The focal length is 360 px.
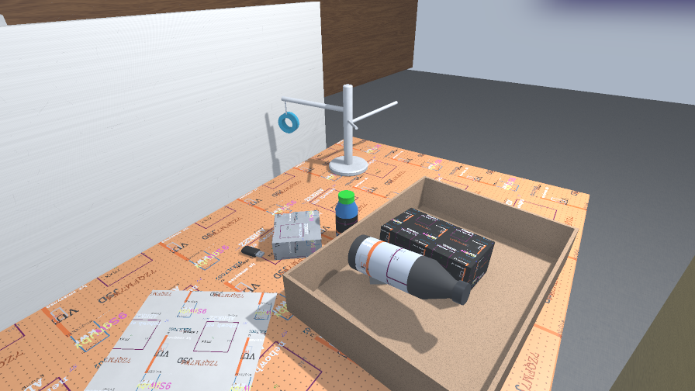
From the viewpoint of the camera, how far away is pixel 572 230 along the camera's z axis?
0.61 m

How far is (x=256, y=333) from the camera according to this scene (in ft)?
1.72

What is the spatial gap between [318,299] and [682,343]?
29.86 inches

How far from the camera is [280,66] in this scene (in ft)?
3.24

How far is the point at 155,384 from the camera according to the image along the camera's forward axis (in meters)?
0.46

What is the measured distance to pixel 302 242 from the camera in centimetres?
64.7

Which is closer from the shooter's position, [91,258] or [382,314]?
[382,314]

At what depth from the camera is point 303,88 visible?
43.04 inches

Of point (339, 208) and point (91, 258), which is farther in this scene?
point (91, 258)

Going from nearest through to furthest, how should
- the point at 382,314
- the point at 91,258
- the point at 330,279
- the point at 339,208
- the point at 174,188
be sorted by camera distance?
the point at 382,314 < the point at 330,279 < the point at 339,208 < the point at 91,258 < the point at 174,188

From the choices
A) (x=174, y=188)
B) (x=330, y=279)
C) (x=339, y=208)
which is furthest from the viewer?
(x=174, y=188)

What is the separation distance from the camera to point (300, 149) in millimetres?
1163

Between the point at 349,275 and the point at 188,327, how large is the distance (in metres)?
0.26

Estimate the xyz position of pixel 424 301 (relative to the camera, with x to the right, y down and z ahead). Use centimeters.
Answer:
(12.2, 16.8, 56.9)

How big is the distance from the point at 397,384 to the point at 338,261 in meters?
0.23

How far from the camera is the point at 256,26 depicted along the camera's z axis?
34.84 inches

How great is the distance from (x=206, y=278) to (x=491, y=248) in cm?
48.5

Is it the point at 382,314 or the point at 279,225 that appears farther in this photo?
the point at 279,225

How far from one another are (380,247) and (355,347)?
0.15 metres

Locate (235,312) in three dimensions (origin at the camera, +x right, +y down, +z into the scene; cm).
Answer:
(-17.4, 18.1, 55.8)

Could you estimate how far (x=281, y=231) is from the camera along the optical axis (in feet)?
2.19

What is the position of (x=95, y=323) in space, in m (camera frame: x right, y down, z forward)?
(-0.381, 0.194, 0.541)

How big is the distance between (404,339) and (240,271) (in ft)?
1.01
